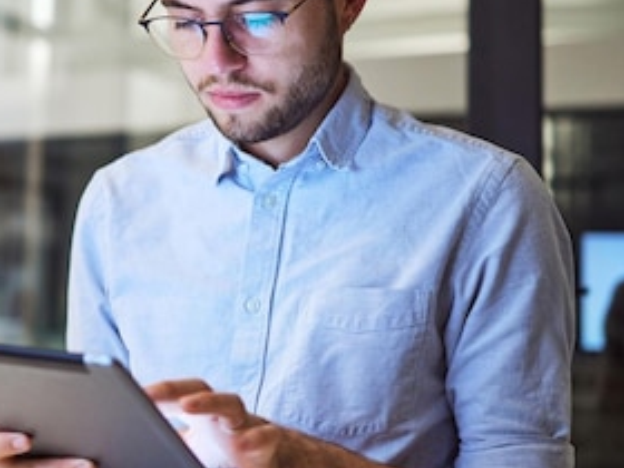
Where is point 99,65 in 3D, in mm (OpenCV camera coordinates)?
(-482, -382, 2994)

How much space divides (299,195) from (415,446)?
303 millimetres

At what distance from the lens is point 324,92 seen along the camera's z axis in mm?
1500

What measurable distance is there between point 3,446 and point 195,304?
39cm

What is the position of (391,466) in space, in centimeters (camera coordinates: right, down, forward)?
(8, 22, 129)

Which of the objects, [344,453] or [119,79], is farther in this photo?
[119,79]

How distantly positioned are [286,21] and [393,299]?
0.32 metres

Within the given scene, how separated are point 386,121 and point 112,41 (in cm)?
160

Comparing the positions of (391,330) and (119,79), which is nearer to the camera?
(391,330)

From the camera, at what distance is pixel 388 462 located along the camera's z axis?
1.39 metres

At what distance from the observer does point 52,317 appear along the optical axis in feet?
9.74

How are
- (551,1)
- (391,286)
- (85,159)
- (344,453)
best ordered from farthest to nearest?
(85,159), (551,1), (391,286), (344,453)

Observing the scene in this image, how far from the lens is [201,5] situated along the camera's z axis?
4.68 ft

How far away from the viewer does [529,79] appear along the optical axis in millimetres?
2019

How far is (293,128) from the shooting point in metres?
1.50

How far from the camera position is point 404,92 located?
2.39 metres

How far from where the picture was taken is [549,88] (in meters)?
2.31

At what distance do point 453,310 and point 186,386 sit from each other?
0.43 meters

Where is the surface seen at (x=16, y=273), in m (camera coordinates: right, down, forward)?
(-0.67, 0.09, 3.00)

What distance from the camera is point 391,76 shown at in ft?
7.87

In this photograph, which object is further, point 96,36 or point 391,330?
point 96,36

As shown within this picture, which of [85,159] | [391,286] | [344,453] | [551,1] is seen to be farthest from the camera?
[85,159]

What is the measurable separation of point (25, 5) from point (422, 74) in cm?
114
